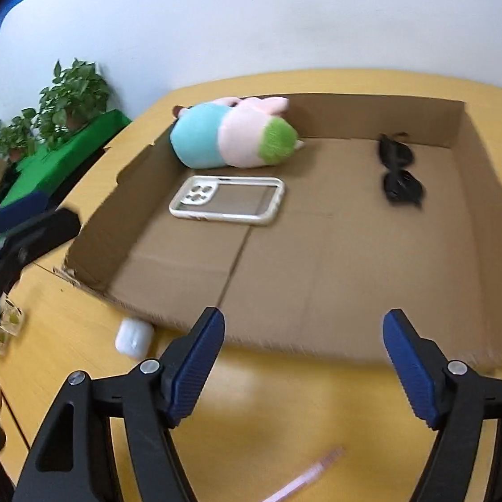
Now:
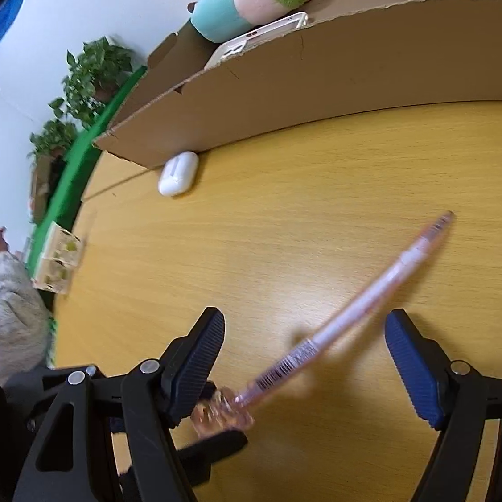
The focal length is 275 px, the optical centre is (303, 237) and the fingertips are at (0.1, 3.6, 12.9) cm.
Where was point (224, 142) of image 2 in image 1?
[179, 329]
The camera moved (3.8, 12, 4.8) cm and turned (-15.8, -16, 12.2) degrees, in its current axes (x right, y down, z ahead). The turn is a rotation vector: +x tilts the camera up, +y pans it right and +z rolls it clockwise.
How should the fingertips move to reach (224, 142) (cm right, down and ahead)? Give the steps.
In image 1: (179, 329)
Lens distortion: too large to triangulate
Estimated depth ≈ 22.5 cm
Right of the camera ≈ -7.0 cm
Down from the camera ≈ -8.4 cm
Offset = (right, down, depth) − fingertips = (-7.0, -8.4, 22.5) − (0.1, 3.6, 12.9) = (-7.1, -12.0, 9.6) cm
Between the fingers? no
